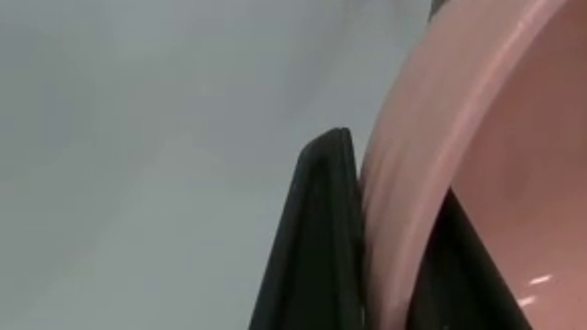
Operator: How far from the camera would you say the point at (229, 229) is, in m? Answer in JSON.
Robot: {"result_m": 0.429}
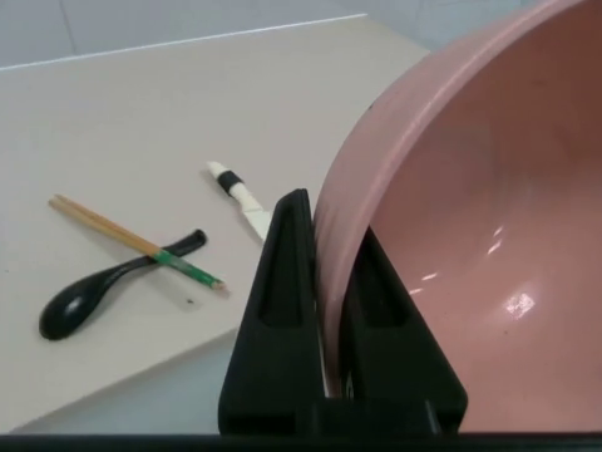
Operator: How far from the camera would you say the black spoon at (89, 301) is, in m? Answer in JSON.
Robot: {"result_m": 0.348}
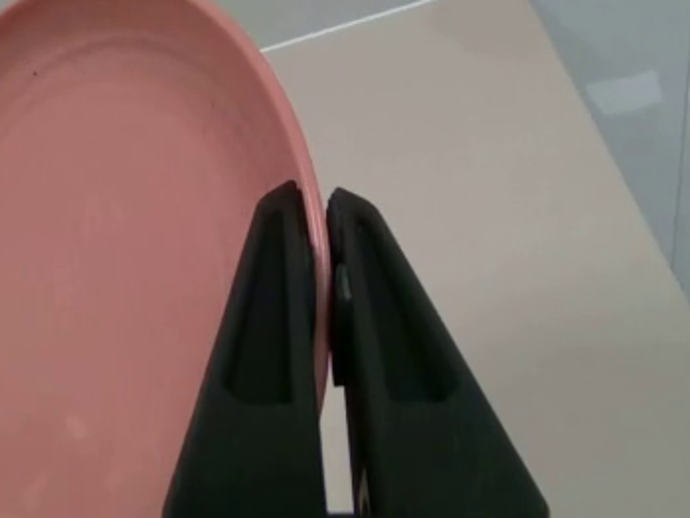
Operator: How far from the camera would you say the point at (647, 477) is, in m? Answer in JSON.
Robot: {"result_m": 0.303}
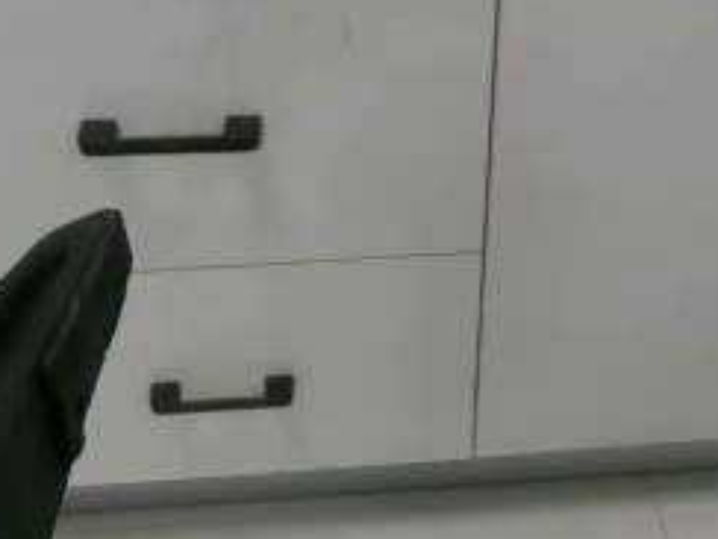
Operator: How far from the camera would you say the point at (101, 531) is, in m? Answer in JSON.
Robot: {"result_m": 0.844}
